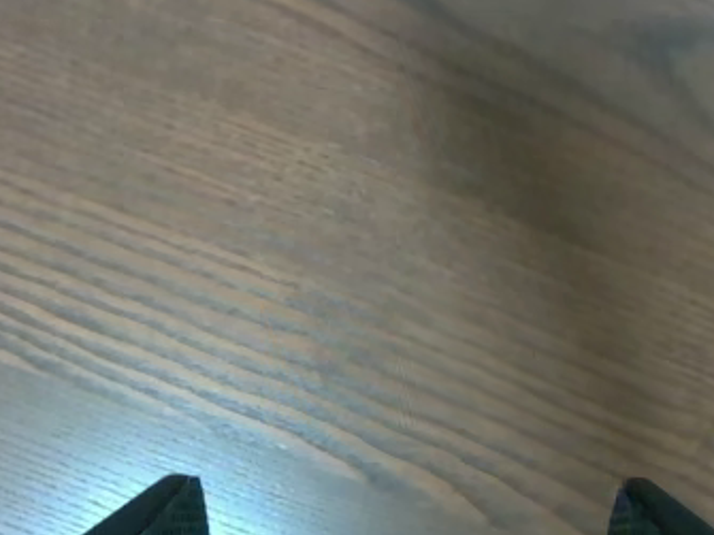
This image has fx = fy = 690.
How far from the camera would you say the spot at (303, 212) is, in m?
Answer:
0.331 metres
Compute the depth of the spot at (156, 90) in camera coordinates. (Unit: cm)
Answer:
33.2 centimetres
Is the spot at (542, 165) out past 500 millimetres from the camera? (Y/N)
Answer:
N
